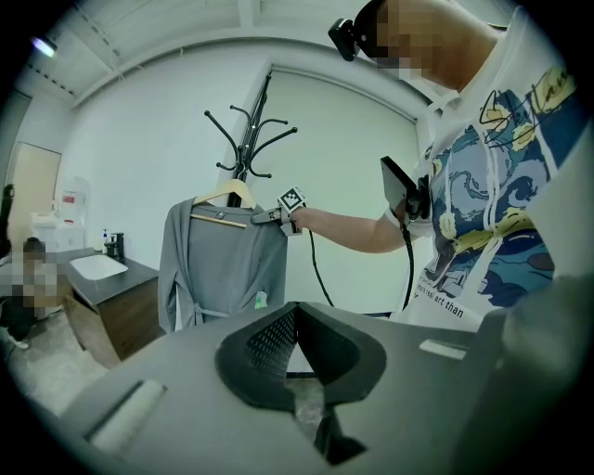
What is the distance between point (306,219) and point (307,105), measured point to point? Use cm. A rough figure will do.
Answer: 105
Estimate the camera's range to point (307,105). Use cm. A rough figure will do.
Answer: 86
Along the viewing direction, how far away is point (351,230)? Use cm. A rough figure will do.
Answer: 42
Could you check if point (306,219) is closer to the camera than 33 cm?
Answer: No.
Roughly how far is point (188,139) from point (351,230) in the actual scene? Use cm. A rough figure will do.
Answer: 108
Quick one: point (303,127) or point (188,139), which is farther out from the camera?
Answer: point (303,127)
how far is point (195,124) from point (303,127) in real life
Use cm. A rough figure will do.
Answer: 75
